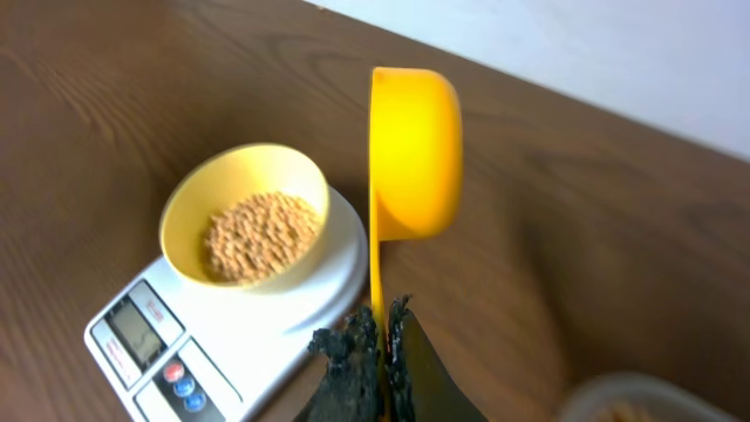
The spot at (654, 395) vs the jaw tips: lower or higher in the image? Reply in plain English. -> In the image, the spot at (654, 395) appears lower than the jaw tips.
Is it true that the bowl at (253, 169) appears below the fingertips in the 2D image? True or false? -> False.
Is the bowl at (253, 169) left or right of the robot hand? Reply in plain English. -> Relative to the gripper, the bowl at (253, 169) is on the left.
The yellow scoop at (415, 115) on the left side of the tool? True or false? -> False
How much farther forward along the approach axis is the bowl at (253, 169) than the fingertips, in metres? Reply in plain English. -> The approach depth from the fingertips to the bowl at (253, 169) is about 0.220m.
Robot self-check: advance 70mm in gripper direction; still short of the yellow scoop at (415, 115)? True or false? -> False
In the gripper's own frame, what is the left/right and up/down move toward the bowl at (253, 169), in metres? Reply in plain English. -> The sideways and vertical offset from the gripper's axis to the bowl at (253, 169) is 0.096m to the left and 0.027m down.
